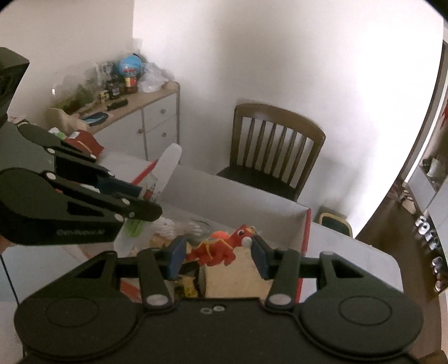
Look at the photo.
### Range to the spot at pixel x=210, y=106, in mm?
1048

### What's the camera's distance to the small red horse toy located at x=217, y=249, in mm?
139

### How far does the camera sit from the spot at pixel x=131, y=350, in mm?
35

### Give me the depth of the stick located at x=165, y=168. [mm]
180

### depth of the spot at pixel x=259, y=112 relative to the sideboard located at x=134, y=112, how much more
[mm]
148

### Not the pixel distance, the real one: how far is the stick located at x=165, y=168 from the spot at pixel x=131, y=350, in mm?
159

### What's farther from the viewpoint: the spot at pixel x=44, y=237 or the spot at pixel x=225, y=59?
spot at pixel x=225, y=59

